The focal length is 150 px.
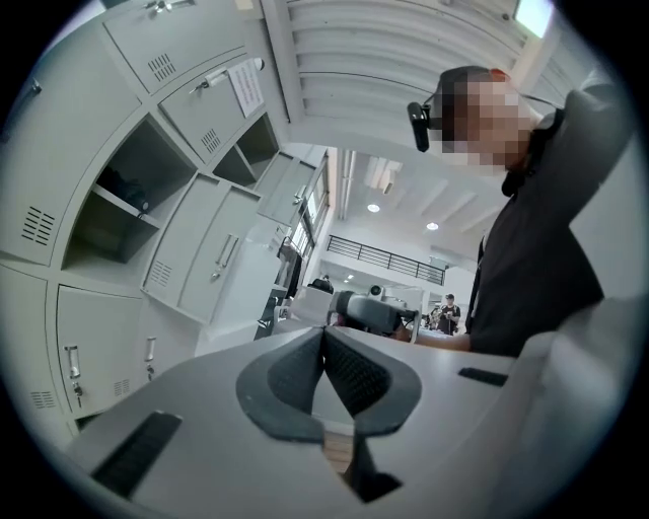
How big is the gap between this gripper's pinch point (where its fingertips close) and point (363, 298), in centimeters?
5.2

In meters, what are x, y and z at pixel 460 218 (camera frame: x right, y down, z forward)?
(4.681, -1.331, 4.103)

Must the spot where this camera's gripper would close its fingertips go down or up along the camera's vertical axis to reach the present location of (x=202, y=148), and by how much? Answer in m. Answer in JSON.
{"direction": "up", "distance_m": 0.408}

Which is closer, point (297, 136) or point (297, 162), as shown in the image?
point (297, 162)

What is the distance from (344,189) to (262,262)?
4.75 meters

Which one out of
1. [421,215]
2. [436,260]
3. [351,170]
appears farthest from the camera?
[436,260]

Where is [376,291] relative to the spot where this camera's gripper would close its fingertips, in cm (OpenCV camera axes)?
(8.0, 0.3, 13.2)

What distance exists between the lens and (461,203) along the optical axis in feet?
11.99

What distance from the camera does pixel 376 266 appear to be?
591.4 cm

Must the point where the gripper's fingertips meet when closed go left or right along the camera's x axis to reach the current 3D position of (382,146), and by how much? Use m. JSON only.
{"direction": "right", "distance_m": 0.593}

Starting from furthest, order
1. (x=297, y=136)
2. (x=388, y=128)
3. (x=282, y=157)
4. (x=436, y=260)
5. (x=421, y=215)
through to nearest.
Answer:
(x=436, y=260), (x=421, y=215), (x=297, y=136), (x=388, y=128), (x=282, y=157)

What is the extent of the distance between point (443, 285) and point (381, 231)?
343.3cm

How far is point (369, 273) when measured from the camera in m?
5.91

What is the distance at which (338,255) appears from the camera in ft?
19.93

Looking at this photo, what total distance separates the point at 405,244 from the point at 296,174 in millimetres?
6042

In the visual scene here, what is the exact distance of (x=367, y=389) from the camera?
0.206 feet

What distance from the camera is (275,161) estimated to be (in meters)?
0.77

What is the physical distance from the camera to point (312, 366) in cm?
9.3

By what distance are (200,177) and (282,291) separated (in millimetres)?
1805

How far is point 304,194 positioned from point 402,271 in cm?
600.7

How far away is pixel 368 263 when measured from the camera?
19.533 ft

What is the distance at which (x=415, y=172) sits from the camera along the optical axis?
3.56 meters

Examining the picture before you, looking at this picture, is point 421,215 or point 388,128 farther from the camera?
point 421,215

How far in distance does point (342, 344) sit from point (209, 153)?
2.126 ft

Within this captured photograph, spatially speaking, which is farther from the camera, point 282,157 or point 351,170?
point 351,170

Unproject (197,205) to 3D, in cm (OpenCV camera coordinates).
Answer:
(-38.8, -16.1, 37.8)

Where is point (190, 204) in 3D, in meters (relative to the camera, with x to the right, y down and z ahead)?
(-0.414, -0.165, 0.372)
